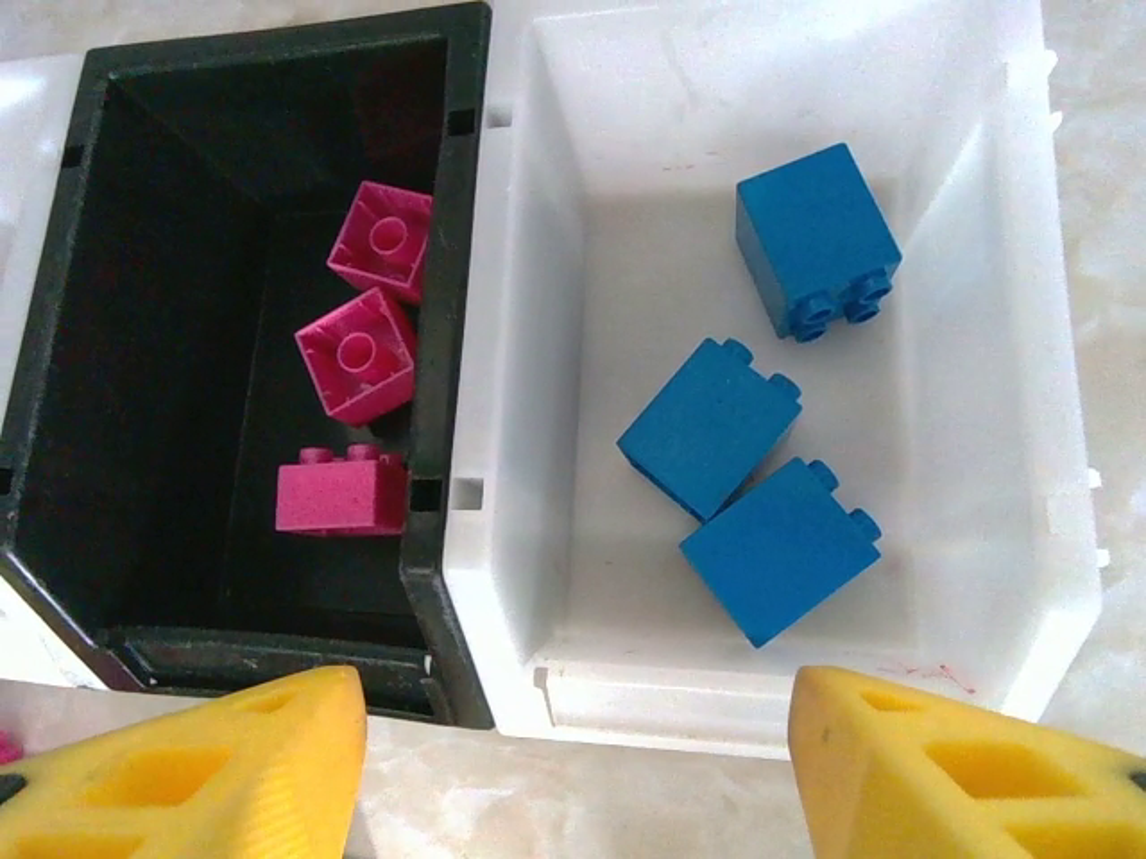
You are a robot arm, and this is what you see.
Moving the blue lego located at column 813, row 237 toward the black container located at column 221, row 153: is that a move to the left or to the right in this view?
Left
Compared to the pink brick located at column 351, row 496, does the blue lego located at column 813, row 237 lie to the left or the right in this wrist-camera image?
Right
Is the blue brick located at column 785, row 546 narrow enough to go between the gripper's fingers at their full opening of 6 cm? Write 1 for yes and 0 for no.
1
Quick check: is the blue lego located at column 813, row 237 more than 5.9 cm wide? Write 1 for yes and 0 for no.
0
